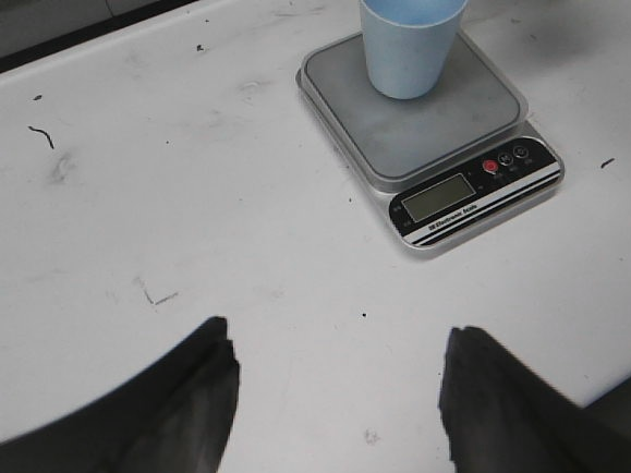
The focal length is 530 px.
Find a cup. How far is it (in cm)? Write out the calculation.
Location: (408, 33)
Edge pixels: (364, 49), (449, 49)
Apparent span = 449 - 364 = 85 px
Actual span ~ 6.1 cm
Distance from the camera = focal length * actual span / apparent span = 530 * 6.1 / 85 = 38.0 cm
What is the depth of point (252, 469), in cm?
33.5
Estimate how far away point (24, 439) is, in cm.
7.0
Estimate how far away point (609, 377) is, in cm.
36.2
